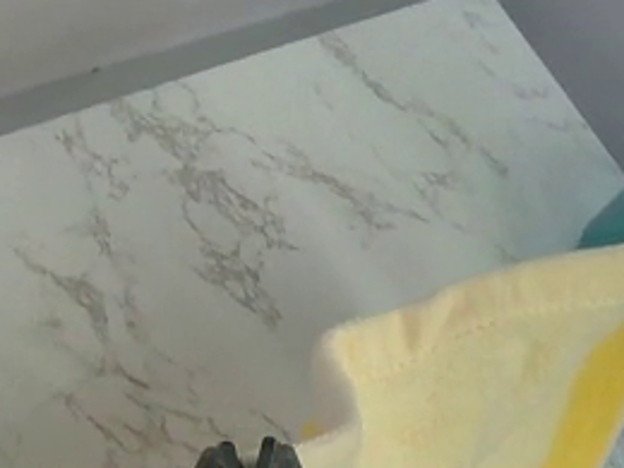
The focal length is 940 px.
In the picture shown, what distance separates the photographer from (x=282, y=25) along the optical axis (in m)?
0.58

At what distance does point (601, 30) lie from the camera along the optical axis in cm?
76.4

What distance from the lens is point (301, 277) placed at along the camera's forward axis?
18.90 inches

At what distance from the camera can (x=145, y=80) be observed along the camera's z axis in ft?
1.61

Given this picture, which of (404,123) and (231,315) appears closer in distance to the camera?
(231,315)

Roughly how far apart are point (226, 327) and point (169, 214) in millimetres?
62

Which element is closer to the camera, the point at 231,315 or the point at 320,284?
the point at 231,315

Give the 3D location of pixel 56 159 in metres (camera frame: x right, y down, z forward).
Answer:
(-0.118, -0.034, 0.433)

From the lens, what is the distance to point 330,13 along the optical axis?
0.61m

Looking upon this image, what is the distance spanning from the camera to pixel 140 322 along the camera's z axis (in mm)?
413

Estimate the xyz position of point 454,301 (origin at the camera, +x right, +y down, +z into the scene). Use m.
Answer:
(0.035, 0.017, 0.238)

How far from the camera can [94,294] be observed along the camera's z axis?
0.41 metres

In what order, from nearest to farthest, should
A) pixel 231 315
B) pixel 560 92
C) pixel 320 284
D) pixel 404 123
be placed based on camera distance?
pixel 231 315 → pixel 320 284 → pixel 404 123 → pixel 560 92

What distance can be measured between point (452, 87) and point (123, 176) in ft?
0.90

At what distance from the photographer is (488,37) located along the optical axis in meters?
0.70

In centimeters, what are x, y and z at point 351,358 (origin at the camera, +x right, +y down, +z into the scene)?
(0.9, 3.0, 22.1)

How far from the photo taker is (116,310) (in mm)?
409

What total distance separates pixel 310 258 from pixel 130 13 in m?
0.15

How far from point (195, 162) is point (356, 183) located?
0.10 m

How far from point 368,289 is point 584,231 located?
0.635 ft

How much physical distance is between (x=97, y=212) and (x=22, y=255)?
0.05 meters

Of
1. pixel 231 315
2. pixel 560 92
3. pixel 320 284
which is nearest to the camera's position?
pixel 231 315
